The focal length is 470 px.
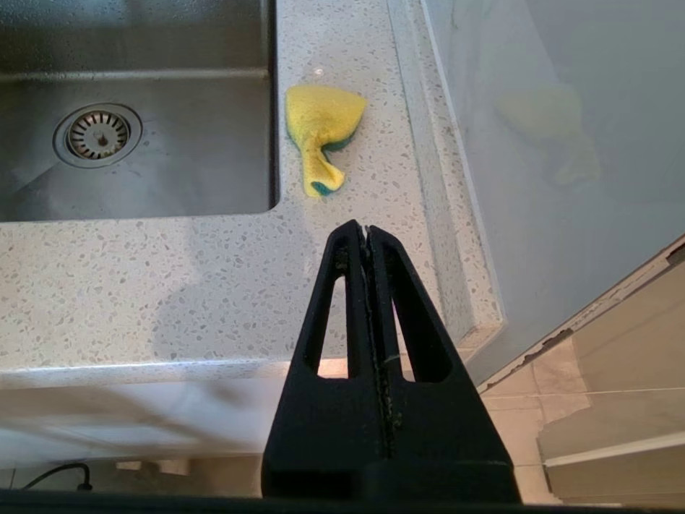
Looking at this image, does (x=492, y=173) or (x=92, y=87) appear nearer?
(x=492, y=173)

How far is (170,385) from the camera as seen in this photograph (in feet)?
1.056

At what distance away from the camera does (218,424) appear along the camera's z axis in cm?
45.1

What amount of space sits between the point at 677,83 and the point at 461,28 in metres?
0.207

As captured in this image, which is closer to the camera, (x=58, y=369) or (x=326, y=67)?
(x=58, y=369)

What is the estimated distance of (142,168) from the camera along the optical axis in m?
0.589

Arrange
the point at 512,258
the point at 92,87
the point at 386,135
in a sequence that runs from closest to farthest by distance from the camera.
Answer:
the point at 512,258, the point at 386,135, the point at 92,87

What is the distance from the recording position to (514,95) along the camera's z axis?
0.255m

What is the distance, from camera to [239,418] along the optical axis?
1.411 ft

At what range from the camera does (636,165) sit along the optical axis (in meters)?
0.167

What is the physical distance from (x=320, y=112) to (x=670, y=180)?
0.799ft

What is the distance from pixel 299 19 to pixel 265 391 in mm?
317

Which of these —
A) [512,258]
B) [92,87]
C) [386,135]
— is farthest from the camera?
[92,87]

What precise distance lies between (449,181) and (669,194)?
176mm

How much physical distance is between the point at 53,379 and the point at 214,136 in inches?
15.93

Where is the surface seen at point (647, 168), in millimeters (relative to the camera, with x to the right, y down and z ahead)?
(103, -30, 161)

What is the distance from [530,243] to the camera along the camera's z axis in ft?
0.800

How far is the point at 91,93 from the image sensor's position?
2.077ft

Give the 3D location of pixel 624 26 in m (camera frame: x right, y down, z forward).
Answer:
(0.100, -0.082, 0.169)

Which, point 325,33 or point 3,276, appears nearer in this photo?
point 3,276

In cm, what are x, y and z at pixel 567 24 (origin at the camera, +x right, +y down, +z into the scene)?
(9.6, -9.9, 20.3)

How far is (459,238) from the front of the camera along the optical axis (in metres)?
0.302

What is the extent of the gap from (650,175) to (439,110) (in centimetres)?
21.2
